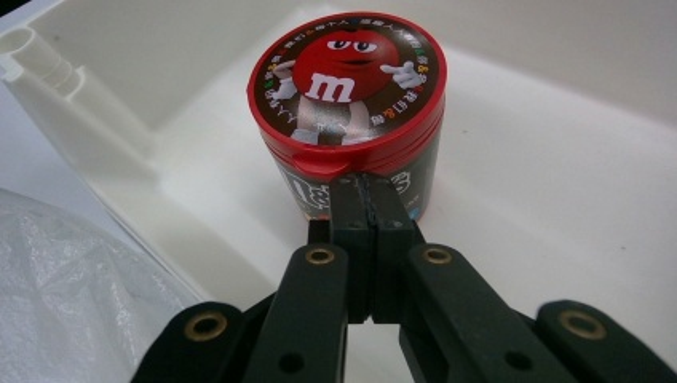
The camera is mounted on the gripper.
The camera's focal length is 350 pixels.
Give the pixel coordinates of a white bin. <48, 64>
